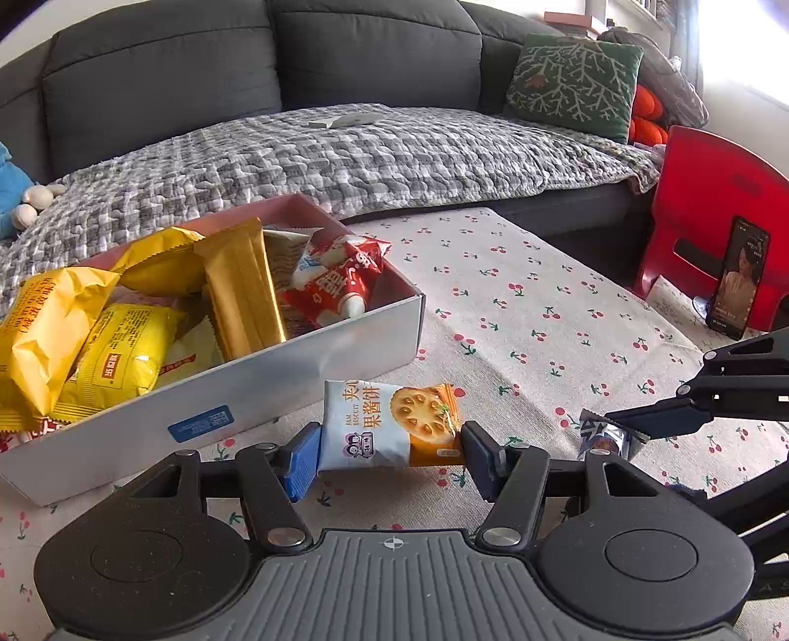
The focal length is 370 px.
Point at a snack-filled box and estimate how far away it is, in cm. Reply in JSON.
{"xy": [345, 355], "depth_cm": 18.2}
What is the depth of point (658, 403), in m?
0.14
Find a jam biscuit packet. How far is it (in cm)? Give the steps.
Location: (389, 426)
Edge pixels: (322, 425), (459, 420)
Apparent span = sqrt((459 - 322)^2 + (425 - 420)^2) = 137 px
True span ≈ 5.6 cm
Distance = focal length * true span / apparent span = 370 * 5.6 / 137 = 15.1 cm
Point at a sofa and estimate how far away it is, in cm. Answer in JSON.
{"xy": [345, 59], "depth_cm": 68.1}
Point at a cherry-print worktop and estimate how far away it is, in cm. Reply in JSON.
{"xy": [542, 305], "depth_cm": 26.9}
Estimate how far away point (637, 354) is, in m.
0.23
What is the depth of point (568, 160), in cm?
52.7
